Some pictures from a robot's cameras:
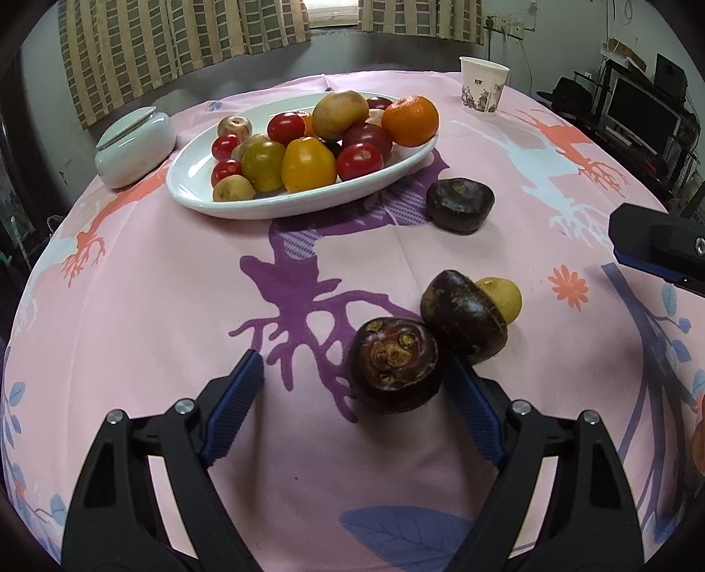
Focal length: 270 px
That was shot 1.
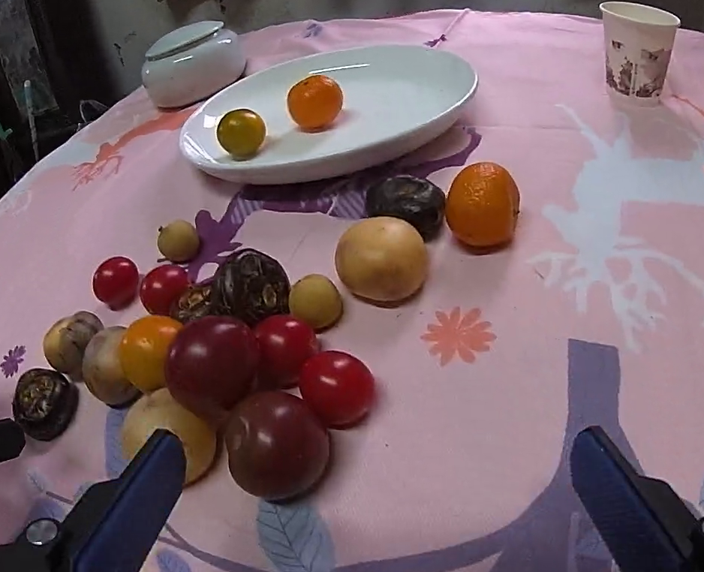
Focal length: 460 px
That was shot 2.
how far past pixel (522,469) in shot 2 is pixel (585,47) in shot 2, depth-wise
10.4 inches
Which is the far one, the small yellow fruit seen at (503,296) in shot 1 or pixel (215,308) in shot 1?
pixel (215,308) in shot 1
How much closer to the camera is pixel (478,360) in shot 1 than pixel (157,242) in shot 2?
7.3 inches
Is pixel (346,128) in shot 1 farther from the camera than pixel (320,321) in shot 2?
no
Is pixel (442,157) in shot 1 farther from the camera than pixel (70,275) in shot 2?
no
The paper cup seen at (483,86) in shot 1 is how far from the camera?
10.3 inches
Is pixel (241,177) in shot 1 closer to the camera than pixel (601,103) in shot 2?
yes
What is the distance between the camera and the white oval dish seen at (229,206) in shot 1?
5.7 inches
